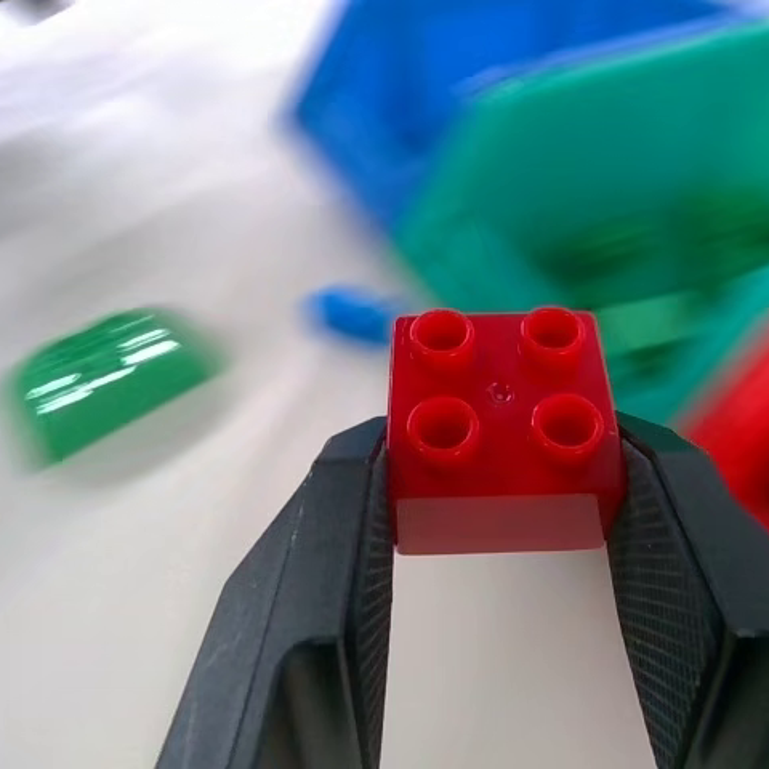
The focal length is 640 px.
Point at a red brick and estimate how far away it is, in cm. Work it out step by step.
Position in the image: (502, 426)
Opposite edges: (500, 314), (507, 551)
Apparent span = √((507 - 500)² + (551 - 314)²) = 237 px
True span ≈ 3.5 cm
Depth = focal length × true span / apparent span = 640 × 3.5 / 237 = 9.5 cm
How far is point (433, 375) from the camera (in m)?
0.091
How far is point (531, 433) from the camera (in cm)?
8.3
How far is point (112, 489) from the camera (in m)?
0.197
